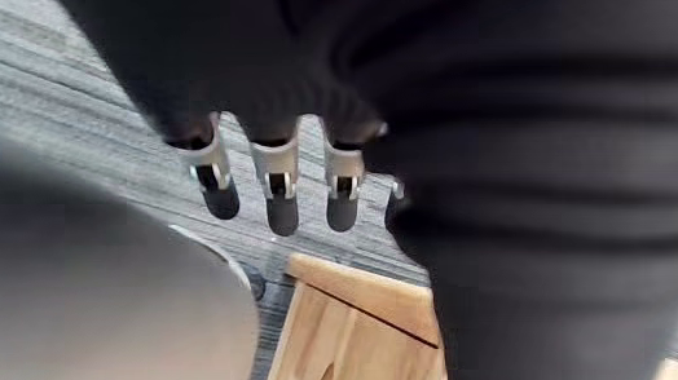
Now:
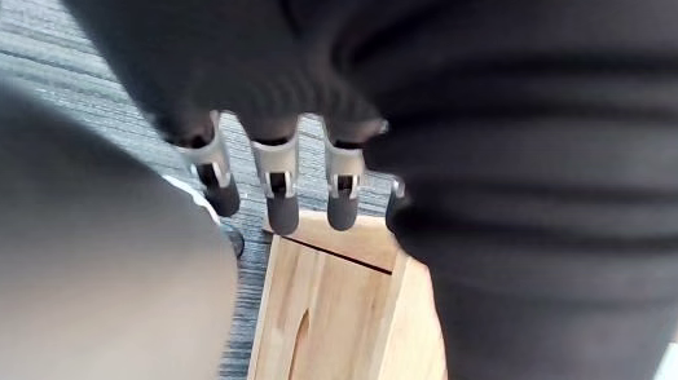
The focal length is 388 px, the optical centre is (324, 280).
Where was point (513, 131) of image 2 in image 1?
on the gripper
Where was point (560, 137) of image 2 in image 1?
on the gripper
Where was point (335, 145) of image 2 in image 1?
on the gripper
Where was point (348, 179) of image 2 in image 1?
on the gripper
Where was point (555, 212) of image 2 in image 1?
on the gripper
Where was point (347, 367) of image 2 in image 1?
out of view
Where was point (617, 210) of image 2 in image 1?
on the gripper
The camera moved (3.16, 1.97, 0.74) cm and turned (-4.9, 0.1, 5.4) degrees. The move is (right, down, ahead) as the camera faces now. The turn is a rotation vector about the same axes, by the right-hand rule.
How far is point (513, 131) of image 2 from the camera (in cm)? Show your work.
Match in image 1: it moves with the camera, so can't triangulate
Depth by eye ≈ 4.5 cm
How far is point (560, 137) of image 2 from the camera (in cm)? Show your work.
Match in image 1: it moves with the camera, so can't triangulate
Depth by eye ≈ 4.2 cm
